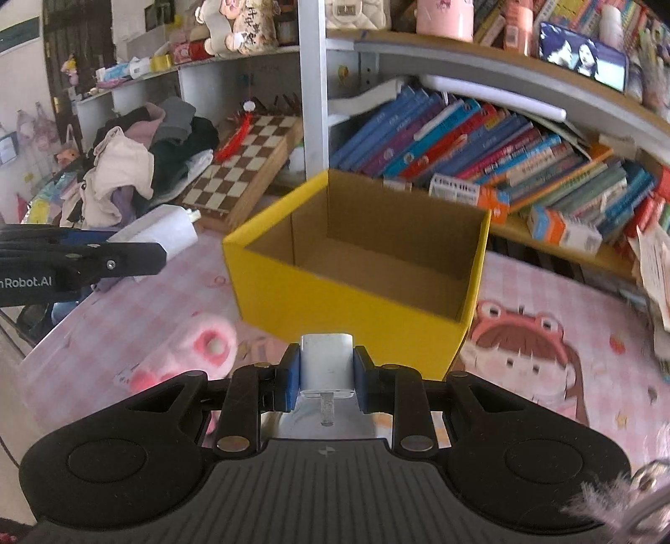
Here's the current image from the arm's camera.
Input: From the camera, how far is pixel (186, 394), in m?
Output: approximately 0.08 metres
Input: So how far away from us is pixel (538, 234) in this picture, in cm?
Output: approximately 43 centimetres
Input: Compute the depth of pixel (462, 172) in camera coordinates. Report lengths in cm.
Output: approximately 50 centimetres
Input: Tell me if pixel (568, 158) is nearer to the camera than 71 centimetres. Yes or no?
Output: yes
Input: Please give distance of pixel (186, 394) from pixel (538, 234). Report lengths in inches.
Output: approximately 21 inches
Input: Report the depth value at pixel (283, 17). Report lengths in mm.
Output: approximately 451 millimetres
